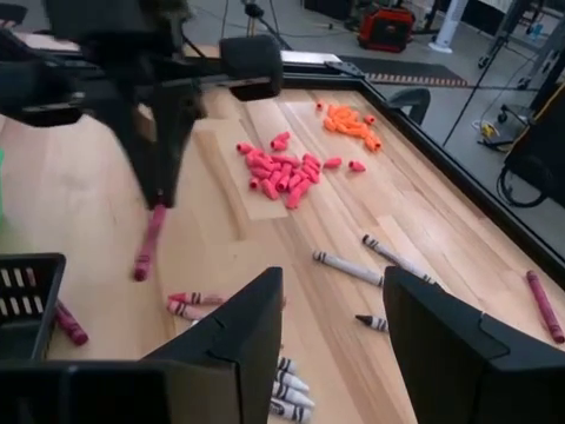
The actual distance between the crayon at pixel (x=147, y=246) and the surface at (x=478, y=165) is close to 242.4 cm.
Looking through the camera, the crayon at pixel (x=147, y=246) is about 33.6 cm away.
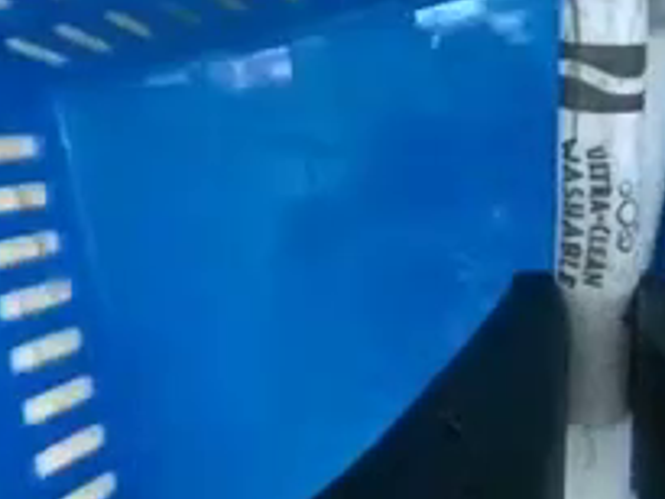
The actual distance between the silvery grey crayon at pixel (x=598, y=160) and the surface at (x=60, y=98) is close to 9.4 cm.
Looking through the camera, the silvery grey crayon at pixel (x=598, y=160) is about 9.4 cm away.
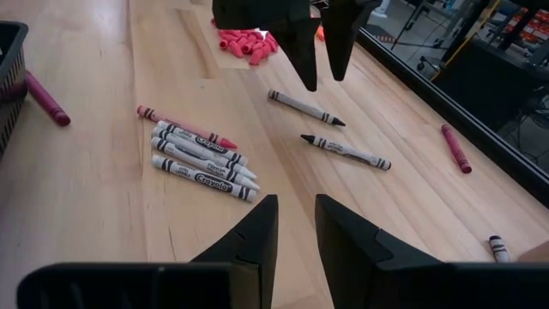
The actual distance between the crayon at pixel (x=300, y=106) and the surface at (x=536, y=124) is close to 317.1 cm.
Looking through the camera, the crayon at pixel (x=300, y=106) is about 30.6 cm away.
